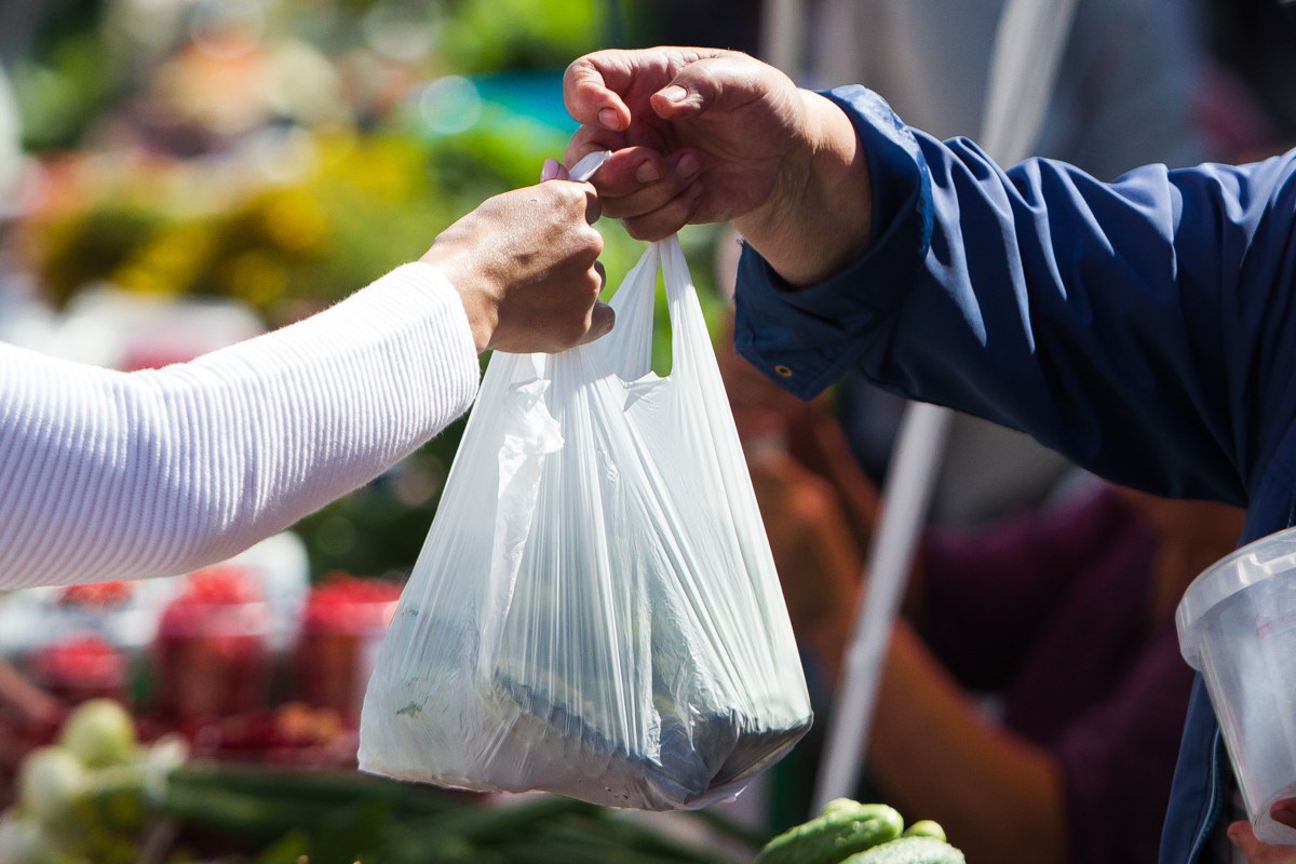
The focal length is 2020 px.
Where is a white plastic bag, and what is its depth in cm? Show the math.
Pixel: (594, 583)
Edge pixels: (551, 790), (672, 238)
Size in pixels = sqrt((672 - 551)^2 + (790 - 238)^2) = 565 px
Real size ≈ 24.5 cm
Distance = focal length * real size / size in pixels = 2020 * 24.5 / 565 = 87.6 cm
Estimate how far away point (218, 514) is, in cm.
78.9
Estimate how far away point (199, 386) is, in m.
0.789
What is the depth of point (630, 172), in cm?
93.3
